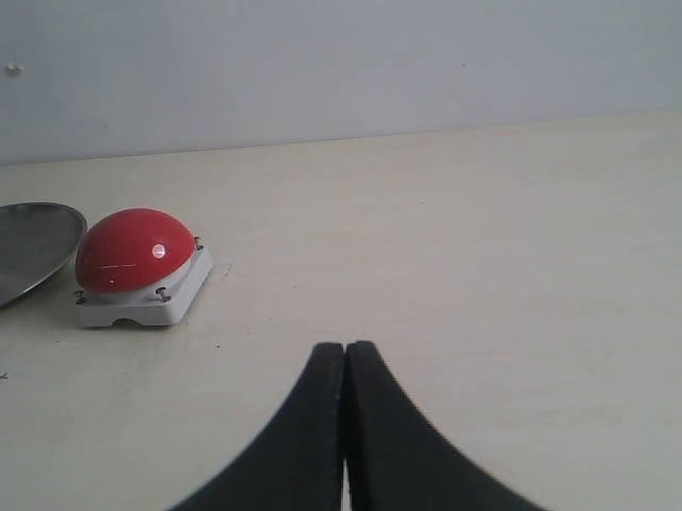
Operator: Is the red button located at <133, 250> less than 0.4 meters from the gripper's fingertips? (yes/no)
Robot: yes
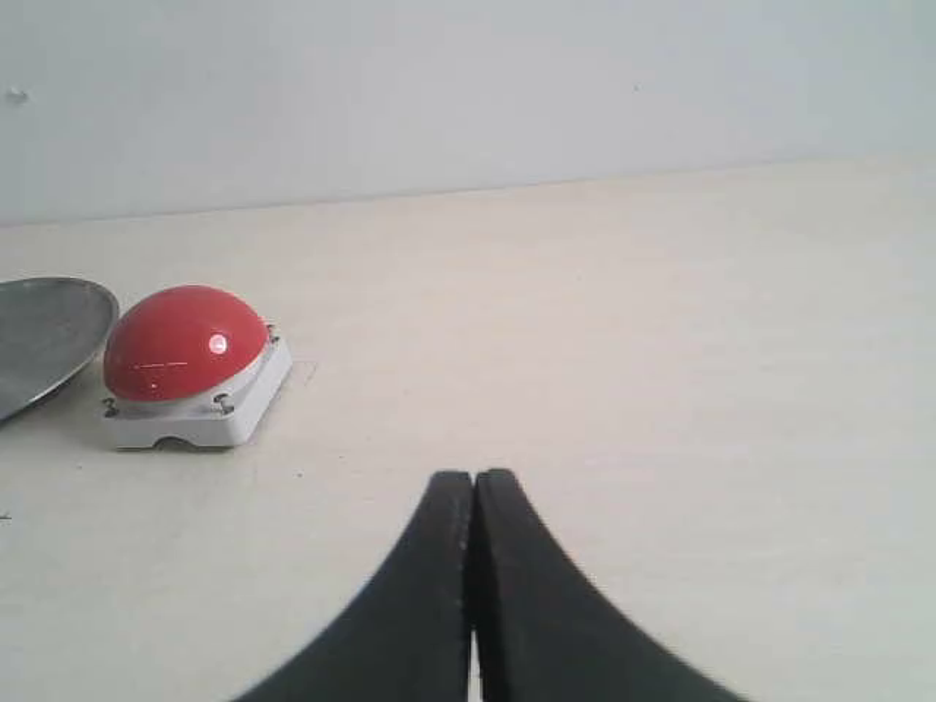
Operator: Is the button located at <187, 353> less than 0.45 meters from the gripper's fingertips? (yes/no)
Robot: yes
